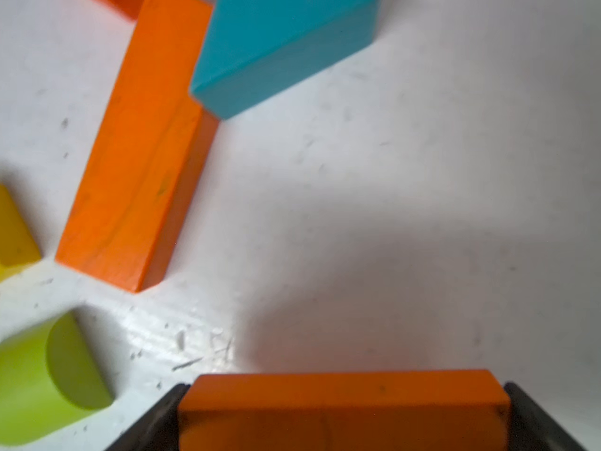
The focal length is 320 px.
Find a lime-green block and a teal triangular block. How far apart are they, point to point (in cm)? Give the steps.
Lime-green block: pixel (33, 386), depth ≈ 9.9 cm
Teal triangular block: pixel (293, 17), depth ≈ 8.6 cm
Offset across the image ≈ 13.0 cm
Depth offset = 9.9 - 8.6 = 1.3 cm
Total distance = √(offset across the image² + depth offset²) = √(13.0² + 1.3²) = 13.1 cm
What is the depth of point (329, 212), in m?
0.117
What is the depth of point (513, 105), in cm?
11.7
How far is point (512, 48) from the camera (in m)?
0.116
